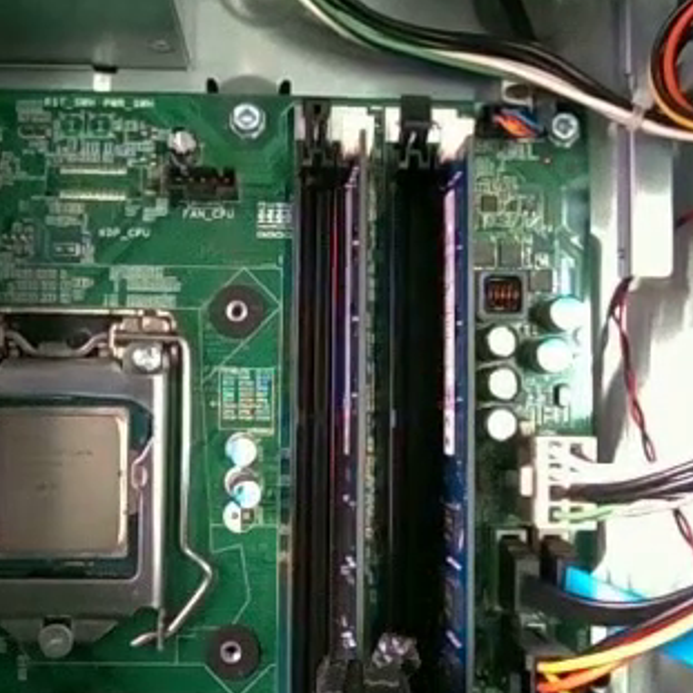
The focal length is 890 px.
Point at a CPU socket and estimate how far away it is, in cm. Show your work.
Position in the image: (67, 399)
Edges: (67, 313), (67, 647)
Span in the image = 647 - 313 = 334 px
True span ~ 7.2 cm
Depth = focal length * true span / span in the image = 890 * 7.2 / 334 = 19.2 cm
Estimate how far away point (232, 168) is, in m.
0.192
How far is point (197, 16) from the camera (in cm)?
21.3
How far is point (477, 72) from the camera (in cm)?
20.6
